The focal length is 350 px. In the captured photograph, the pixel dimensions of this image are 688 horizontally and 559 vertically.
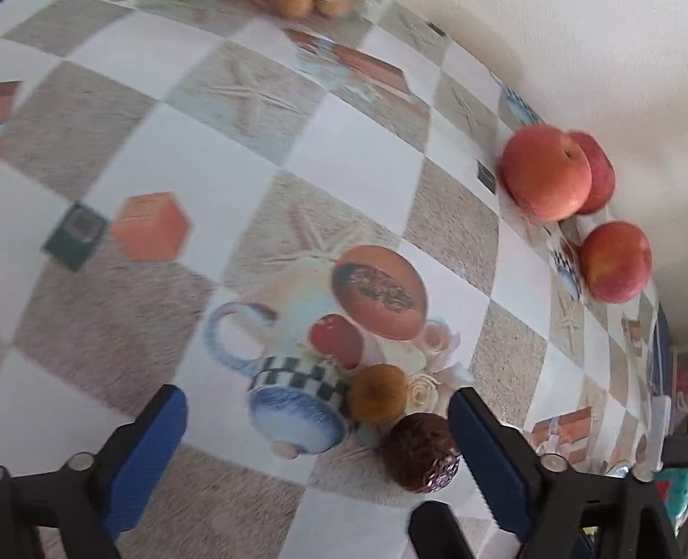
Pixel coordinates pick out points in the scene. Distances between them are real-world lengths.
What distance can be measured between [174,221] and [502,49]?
13.00 inches

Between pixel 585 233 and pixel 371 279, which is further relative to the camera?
pixel 585 233

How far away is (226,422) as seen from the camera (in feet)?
0.38

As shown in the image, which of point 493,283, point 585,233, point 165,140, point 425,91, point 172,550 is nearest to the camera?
point 172,550

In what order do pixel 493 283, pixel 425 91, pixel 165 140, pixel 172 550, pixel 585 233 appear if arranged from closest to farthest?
1. pixel 172 550
2. pixel 165 140
3. pixel 493 283
4. pixel 425 91
5. pixel 585 233

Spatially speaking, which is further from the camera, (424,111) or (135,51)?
(424,111)

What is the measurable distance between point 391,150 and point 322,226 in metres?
0.07

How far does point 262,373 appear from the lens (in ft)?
0.42

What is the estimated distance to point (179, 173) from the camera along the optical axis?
12.7cm

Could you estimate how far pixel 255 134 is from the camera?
0.481 ft

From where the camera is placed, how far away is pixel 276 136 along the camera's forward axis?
15.1 centimetres

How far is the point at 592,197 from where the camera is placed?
247 millimetres

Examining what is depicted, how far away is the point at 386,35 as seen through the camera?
8.92 inches

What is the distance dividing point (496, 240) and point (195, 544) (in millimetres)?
222

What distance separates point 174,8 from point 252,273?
17.1 cm

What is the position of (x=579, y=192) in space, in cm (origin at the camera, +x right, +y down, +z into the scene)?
(16.5, -6.0, 20.2)

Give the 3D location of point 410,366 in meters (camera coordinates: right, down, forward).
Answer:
(0.031, 0.040, 0.158)

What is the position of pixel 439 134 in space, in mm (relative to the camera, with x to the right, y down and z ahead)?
(63, -94, 210)

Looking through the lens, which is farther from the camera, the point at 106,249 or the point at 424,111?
the point at 424,111

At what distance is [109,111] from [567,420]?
334 mm

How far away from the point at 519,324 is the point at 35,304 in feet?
0.80

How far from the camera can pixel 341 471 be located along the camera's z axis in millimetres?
133

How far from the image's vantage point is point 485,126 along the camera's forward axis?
0.25 meters
